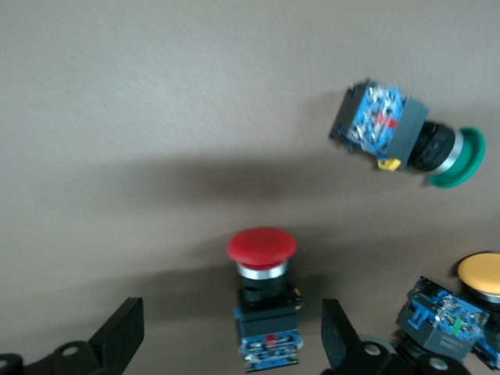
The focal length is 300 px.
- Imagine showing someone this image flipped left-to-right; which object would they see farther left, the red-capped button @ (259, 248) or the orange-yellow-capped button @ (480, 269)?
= the orange-yellow-capped button
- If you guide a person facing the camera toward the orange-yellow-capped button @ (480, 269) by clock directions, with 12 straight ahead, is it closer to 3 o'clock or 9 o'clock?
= 9 o'clock
